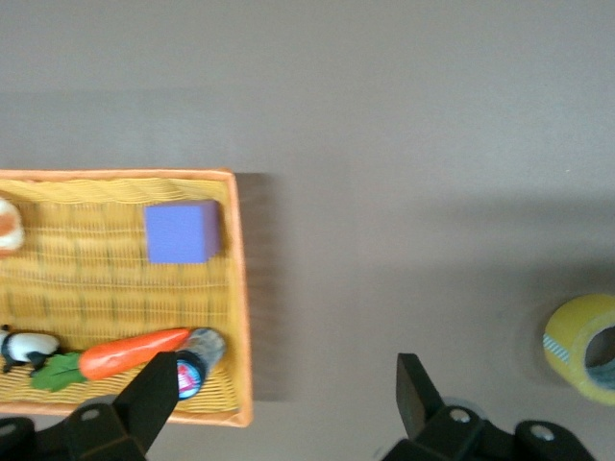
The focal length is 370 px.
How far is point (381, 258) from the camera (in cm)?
44.0
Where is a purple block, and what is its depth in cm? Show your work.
Pixel: (180, 232)
Endpoints: (146, 234), (219, 231)
Apparent size = sqrt((219 - 146)**2 + (234 - 231)**2) = 73 px
Physical size ~ 7.4 cm
Distance from the camera = focal length * physical size / apparent size = 370 * 7.4 / 73 = 37.5 cm
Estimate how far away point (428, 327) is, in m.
0.448
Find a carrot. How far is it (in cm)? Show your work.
Pixel: (135, 352)
Endpoints: (78, 368), (188, 336)
Apparent size = sqrt((188 - 78)**2 + (368 - 336)**2) = 115 px
Physical size ~ 13.9 cm
Distance from the camera = focal length * physical size / apparent size = 370 * 13.9 / 115 = 44.7 cm
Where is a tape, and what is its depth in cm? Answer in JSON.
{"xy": [583, 346], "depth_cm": 38.2}
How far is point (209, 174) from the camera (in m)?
0.376
